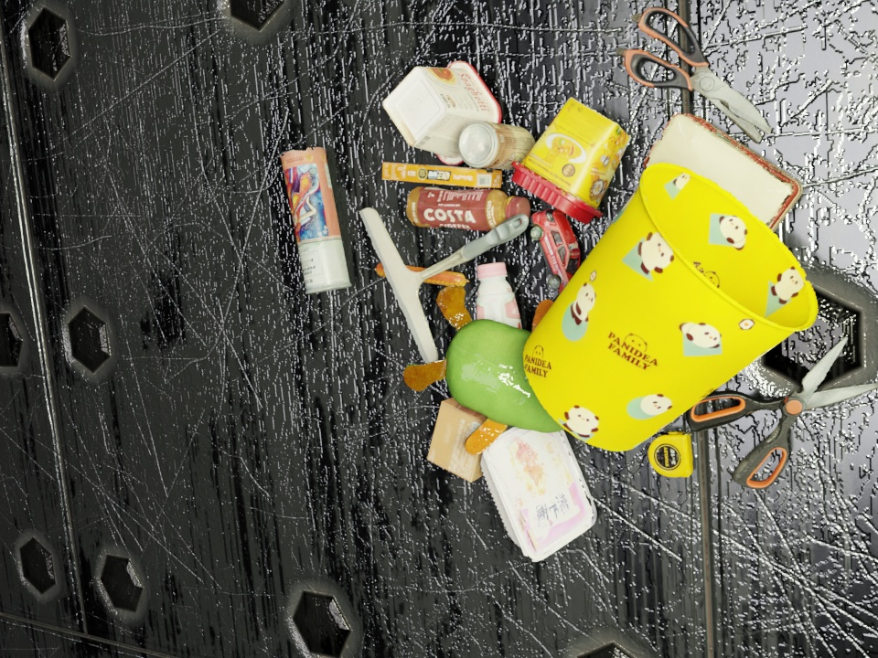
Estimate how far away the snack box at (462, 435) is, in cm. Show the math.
Edges: (442, 401), (503, 431)
Real span parallel to the image plane ~ 9.7 cm
Span in pixels = sqrt((503 - 442)**2 + (431 - 401)**2) = 68 px
Focal length ~ 840 px
Depth = focal length * real span / span in pixels = 840 * 9.7 / 68 = 119.8 cm
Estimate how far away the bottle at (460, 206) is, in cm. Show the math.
Edges: (405, 206), (530, 211)
Real span parallel to the image plane ~ 17.3 cm
Span in pixels = sqrt((530 - 405)**2 + (211 - 206)**2) = 125 px
Depth = focal length * real span / span in pixels = 840 * 17.3 / 125 = 116.3 cm
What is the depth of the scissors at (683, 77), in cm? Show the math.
Edges: (621, 52), (770, 132)
Real span parallel to the image plane ~ 20.6 cm
Span in pixels = sqrt((770 - 621)**2 + (132 - 52)**2) = 169 px
Depth = focal length * real span / span in pixels = 840 * 20.6 / 169 = 102.4 cm
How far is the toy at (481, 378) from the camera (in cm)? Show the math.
Edges: (404, 375), (530, 335)
Real span parallel to the image plane ~ 17.1 cm
Span in pixels = sqrt((530 - 404)**2 + (375 - 335)**2) = 132 px
Depth = focal length * real span / span in pixels = 840 * 17.1 / 132 = 108.8 cm
